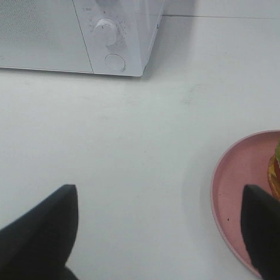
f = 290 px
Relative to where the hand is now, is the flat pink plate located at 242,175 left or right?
right
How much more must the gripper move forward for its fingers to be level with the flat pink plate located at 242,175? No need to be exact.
0.25 metres
